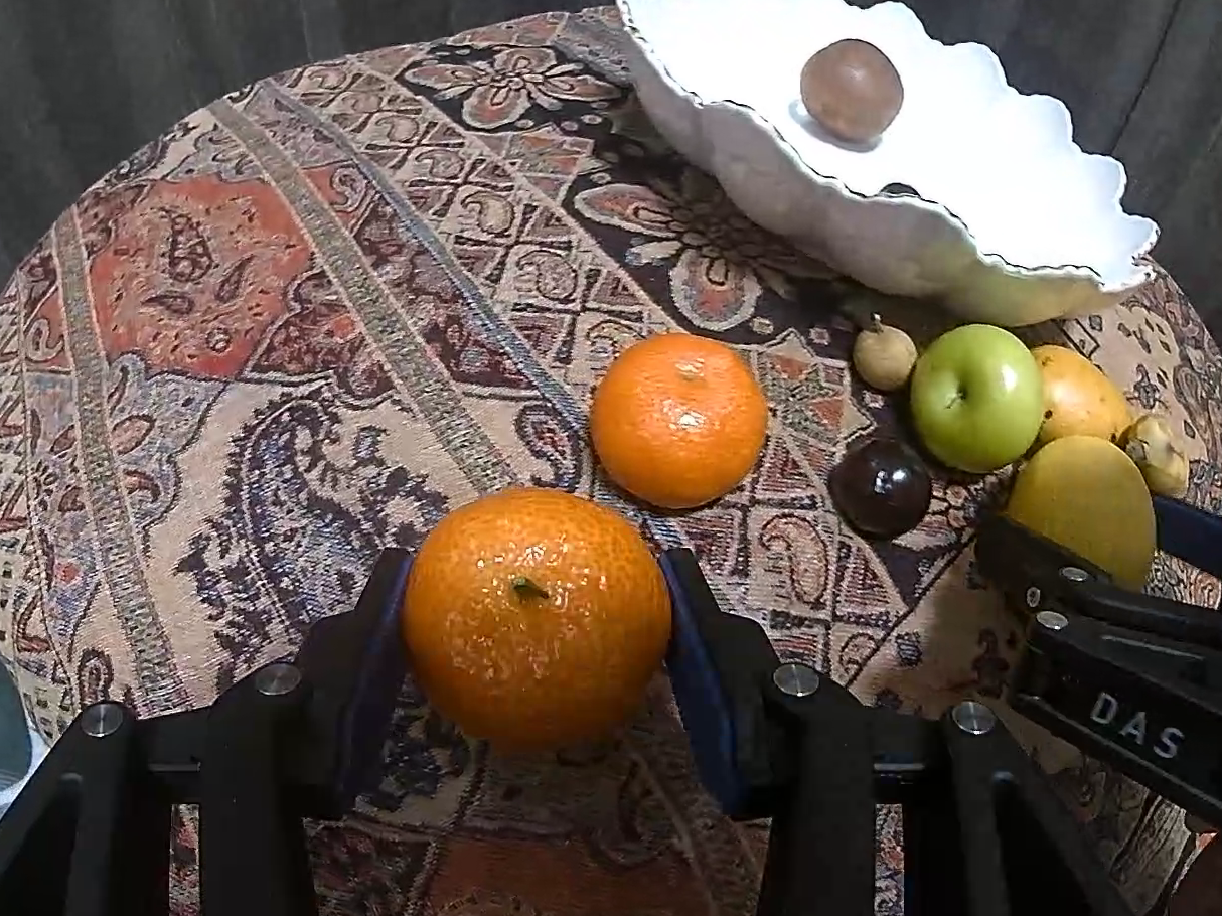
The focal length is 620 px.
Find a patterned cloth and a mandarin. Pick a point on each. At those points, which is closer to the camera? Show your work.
Patterned cloth: at (343, 309), depth ≈ 19.9 cm
Mandarin: at (679, 409), depth ≈ 14.4 cm
Depths: 14.4 < 19.9
Closer to the camera: mandarin
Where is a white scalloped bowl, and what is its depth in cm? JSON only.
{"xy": [1015, 227], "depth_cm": 24.7}
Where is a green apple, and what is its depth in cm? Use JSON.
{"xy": [975, 382], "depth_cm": 15.2}
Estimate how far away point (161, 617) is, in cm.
13.3
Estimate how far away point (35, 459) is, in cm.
15.5
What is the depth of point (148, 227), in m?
0.223
